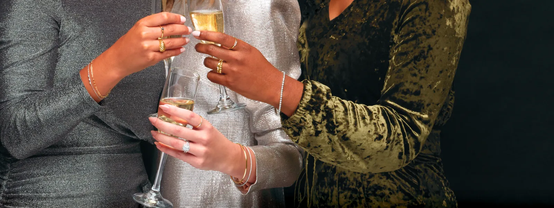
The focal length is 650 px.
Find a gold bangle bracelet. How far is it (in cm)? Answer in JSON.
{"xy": [245, 168], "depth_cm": 100.0}
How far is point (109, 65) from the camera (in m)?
0.918
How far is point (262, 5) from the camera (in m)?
1.116
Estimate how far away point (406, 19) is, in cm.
92.2
